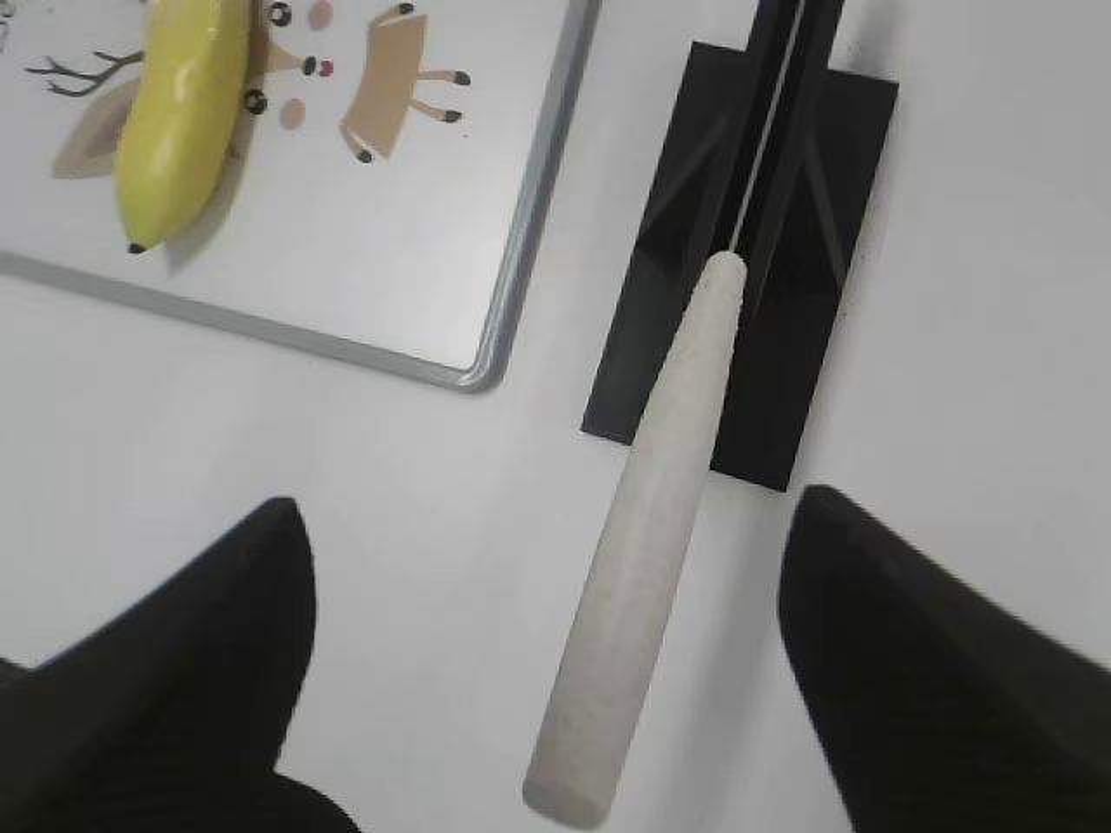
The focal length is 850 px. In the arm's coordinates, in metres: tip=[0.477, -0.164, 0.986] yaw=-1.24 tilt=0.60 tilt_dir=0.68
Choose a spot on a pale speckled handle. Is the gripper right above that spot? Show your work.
Pale speckled handle: pixel (615, 641)
Going straight down, the gripper lands at: (606, 541)
Error right in the image ~ 0.002 m
Error up in the image ~ -0.020 m
Image right, in the arm's axes = (cos(yaw), sin(yaw)) = (cos(-1.24), sin(-1.24)) = (0.325, -0.946)
Image up, in the arm's axes = (-sin(yaw), cos(yaw)) = (0.946, 0.325)
Move = error right * image right + error up * image up = 0.002 * (0.325, -0.946) + (-0.020) * (0.946, 0.325) = (-0.018, -0.008) m
Target = tip + move = (0.477, -0.164) + (-0.018, -0.008) = (0.459, -0.172) m
Distance to move = sqrt((-0.018)**2 + (-0.008)**2) = 0.01970 m
Lined up (within 0.02 m)? 0.01970 < 0.02, so yes
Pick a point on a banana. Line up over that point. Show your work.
Banana: pixel (179, 129)
Going straight down, the gripper lands at: (606, 541)
Error right in the image ~ -0.173 m
Error up in the image ~ 0.147 m
Image right, in the arm's axes = (cos(yaw), sin(yaw)) = (cos(-1.24), sin(-1.24)) = (0.325, -0.946)
Image up, in the arm's axes = (-sin(yaw), cos(yaw)) = (0.946, 0.325)
Move = error right * image right + error up * image up = -0.173 * (0.325, -0.946) + 0.147 * (0.946, 0.325) = (0.083, 0.211) m
Target = tip + move = (0.477, -0.164) + (0.083, 0.211) = (0.560, 0.047) m
Distance to move = sqrt(0.083**2 + 0.211**2) = 0.227 m
Lined up already (within 0.02 m)? 0.227 >= 0.02, so no
